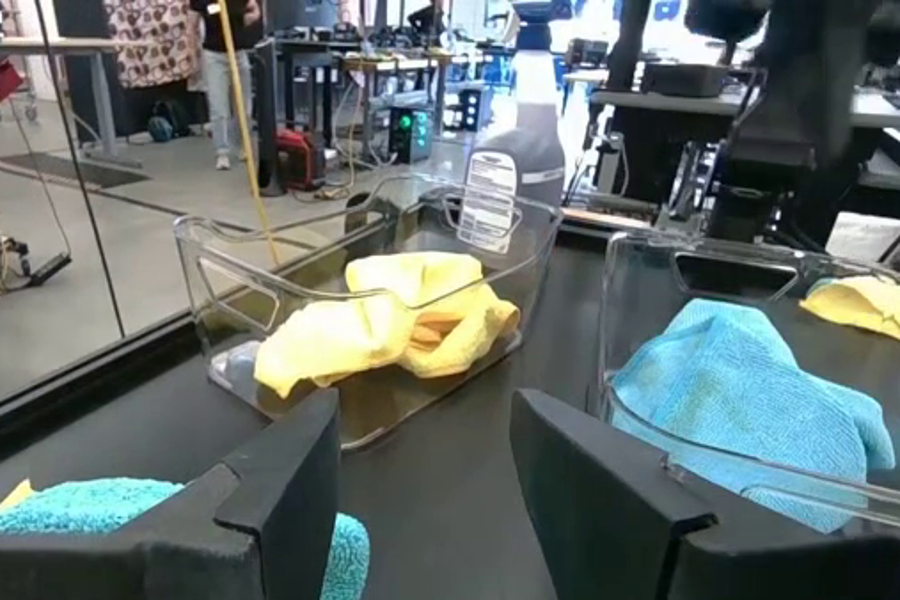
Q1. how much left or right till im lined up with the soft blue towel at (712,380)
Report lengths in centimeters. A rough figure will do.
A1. To line the gripper up with the soft blue towel at (712,380), it needs to move 15 centimeters to the right.

